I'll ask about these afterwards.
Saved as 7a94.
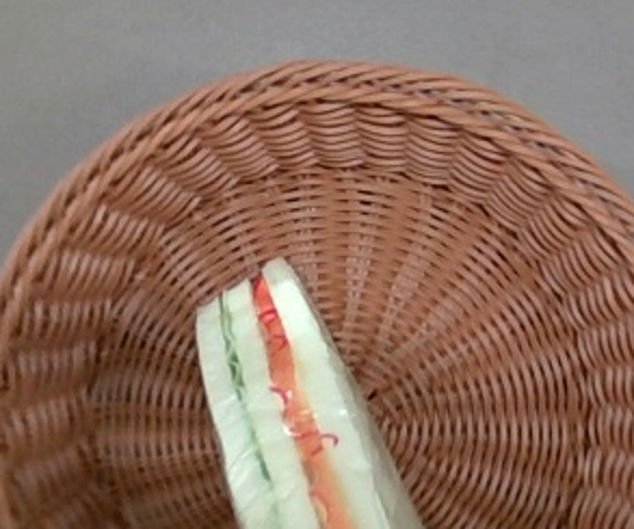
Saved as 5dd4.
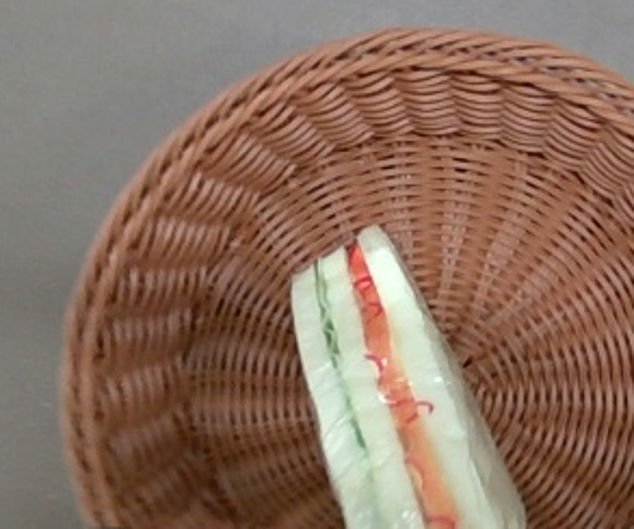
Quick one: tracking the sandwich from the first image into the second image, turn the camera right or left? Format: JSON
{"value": "right"}

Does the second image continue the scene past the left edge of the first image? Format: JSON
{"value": "yes"}

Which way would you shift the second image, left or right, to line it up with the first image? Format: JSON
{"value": "left"}

